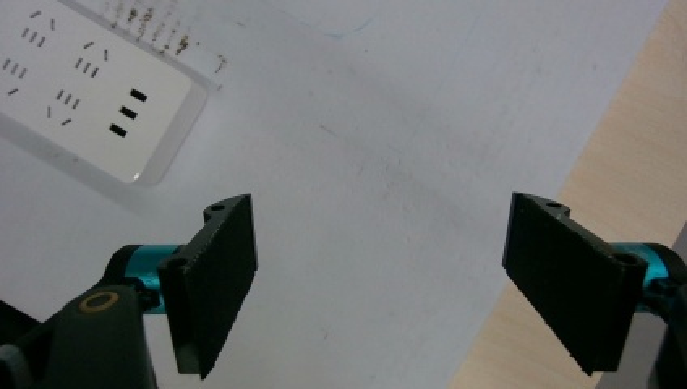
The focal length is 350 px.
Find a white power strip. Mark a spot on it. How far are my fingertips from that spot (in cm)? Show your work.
Where the fingertips would meet: at (370, 214), depth ~ 11.2 cm
White power strip: at (91, 93), depth ~ 23.9 cm
Ahead = object depth - fingertip depth = 23.9 - 11.2 = 12.7 cm
Right of the fingertips ~ -18.1 cm
Down from the fingertips ~ -7.6 cm
Straight-line distance = sqrt(ahead**2 + right**2 + down**2) = sqrt(12.7**2 + (-18.1)**2 + (-7.6)**2) = 23.4 cm
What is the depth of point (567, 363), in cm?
28.0
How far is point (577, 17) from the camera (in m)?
0.273
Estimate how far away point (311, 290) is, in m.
0.269
